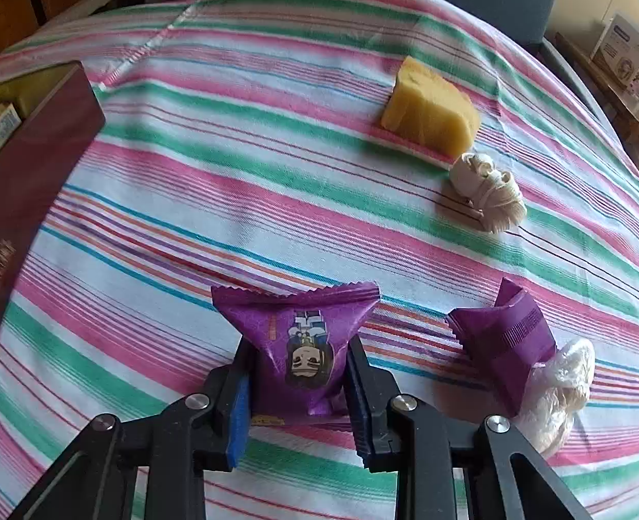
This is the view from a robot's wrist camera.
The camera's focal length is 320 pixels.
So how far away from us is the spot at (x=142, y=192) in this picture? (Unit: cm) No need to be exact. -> 15 cm
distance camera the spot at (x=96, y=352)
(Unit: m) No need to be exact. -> 0.11 m
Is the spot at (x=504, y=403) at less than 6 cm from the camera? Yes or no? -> No
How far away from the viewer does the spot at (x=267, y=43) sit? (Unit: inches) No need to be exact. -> 9 in
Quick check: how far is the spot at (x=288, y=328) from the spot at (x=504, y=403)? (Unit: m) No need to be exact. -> 0.10 m
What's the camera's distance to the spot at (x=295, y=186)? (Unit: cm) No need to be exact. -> 17 cm
